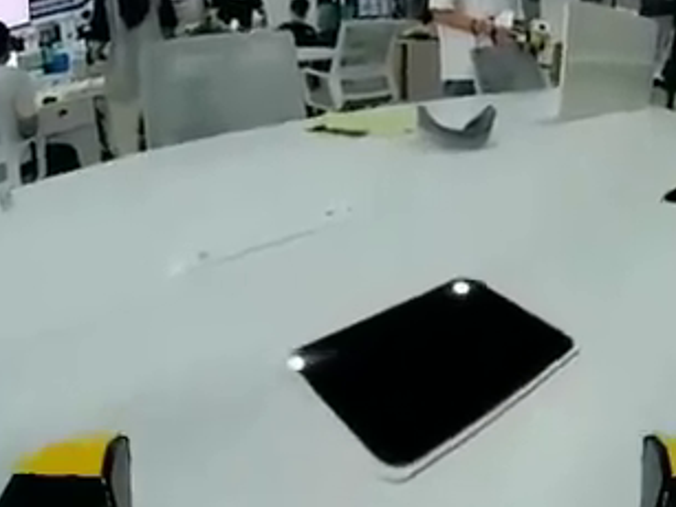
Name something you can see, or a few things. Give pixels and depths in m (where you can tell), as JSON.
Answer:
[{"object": "dark mirror", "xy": [434, 369]}, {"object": "white table", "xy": [126, 283], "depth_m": 0.535}]

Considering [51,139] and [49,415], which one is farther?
[51,139]

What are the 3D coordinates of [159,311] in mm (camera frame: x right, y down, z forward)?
(-196, 65, 483)

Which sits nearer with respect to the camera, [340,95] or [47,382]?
[47,382]

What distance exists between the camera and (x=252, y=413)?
360 millimetres

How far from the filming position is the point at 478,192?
0.739 meters

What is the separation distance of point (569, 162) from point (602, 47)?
61.9 cm

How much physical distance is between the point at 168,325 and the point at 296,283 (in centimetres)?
15.1

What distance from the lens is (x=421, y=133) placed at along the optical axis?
3.531 feet

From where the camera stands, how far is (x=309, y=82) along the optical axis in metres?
2.909

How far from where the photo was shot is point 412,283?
516 mm

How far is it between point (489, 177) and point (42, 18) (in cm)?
679.7

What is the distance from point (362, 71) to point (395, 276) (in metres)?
2.605

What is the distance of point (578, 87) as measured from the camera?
1.173 metres

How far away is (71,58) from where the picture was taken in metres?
4.687

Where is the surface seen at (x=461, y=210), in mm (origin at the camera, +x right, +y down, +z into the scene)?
(185, -64, 681)

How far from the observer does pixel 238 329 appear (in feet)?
1.498

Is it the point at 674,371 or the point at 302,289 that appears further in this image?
the point at 302,289
